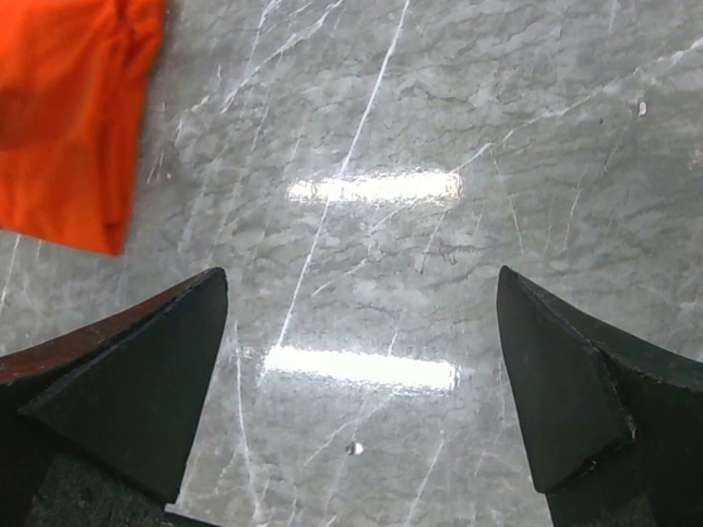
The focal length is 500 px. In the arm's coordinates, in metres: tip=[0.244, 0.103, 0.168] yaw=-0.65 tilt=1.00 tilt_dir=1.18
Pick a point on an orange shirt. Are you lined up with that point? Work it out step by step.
Orange shirt: pixel (52, 161)
Where the gripper would land, going straight down: (473, 271)
Gap right in the picture: about -0.320 m
Gap up in the picture: about 0.086 m
Picture right, in the arm's axes = (cos(yaw), sin(yaw)) = (cos(-0.65), sin(-0.65)) = (0.796, -0.605)
Picture up, in the arm's axes = (-sin(yaw), cos(yaw)) = (0.605, 0.796)
Move = gap right * picture right + gap up * picture up = -0.320 * (0.796, -0.605) + 0.086 * (0.605, 0.796) = (-0.203, 0.262) m
Goal = tip + move = (0.244, 0.103) + (-0.203, 0.262) = (0.041, 0.365) m
Length of the move = sqrt((-0.203)^2 + 0.262^2) = 0.331 m
Lined up (within 0.02 m)? 0.331 >= 0.02, so no
